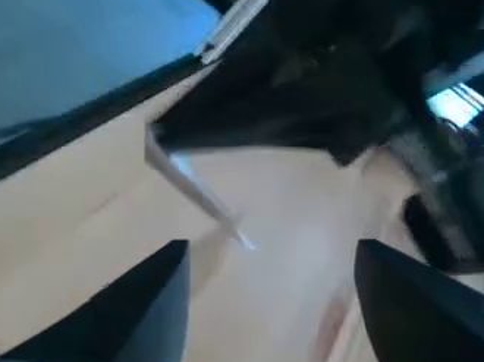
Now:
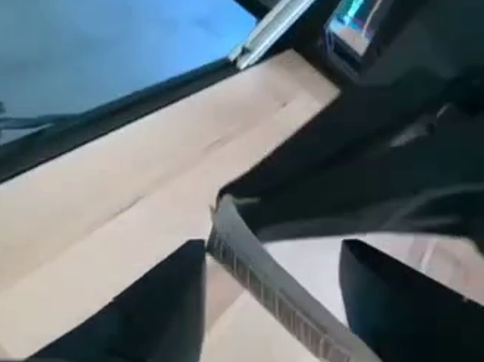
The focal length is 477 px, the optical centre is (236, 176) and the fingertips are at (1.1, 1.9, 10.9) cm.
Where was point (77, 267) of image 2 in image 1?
[60, 263]
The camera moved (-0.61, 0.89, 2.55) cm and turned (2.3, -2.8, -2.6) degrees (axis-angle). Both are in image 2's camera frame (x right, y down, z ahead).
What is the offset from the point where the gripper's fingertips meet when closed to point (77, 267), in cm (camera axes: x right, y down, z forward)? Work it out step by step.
Same point in image 1: (60, 263)
Lens distortion: small
Without the rotation = (60, 263) rotated by (-2.3, 2.8, 2.6) degrees = (81, 274)
Disparity in y = 274 − 267 = 7 px, too small to triangulate
Depth by eye ≈ 24.2 cm
Right of the camera = (x − centre x) × depth ÷ focal length = (77 − 236) × 24.2 ÷ 477 = -8.1 cm
Down from the camera = (y − centre y) × depth ÷ focal length = (267 − 176) × 24.2 ÷ 477 = 4.6 cm
From the fingertips = (right, down, depth) − fingertips = (-8.1, 4.6, 24.2) − (1.1, 1.9, 10.9) = (-9.2, 2.7, 13.3) cm
Is that point where the fingertips would close? no
